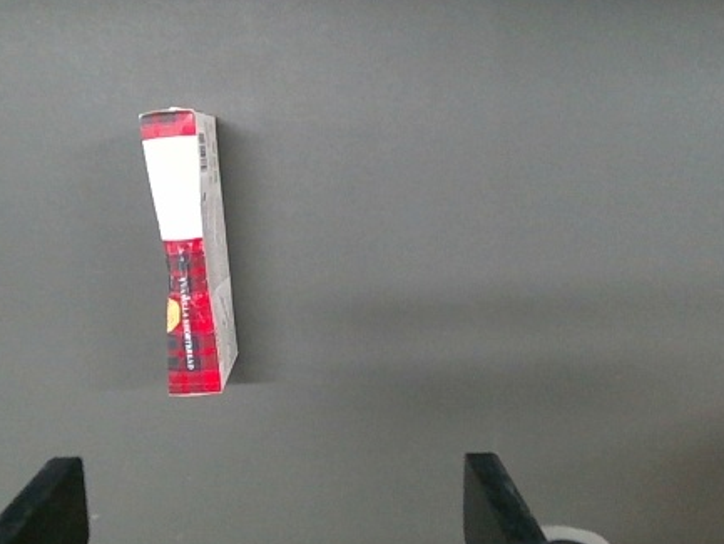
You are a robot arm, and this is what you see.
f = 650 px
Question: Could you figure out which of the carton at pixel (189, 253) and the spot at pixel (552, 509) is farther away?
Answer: spot at pixel (552, 509)

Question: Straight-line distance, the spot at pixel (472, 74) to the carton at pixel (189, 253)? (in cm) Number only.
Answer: 26.2

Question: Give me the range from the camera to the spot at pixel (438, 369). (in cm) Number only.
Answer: 56.7

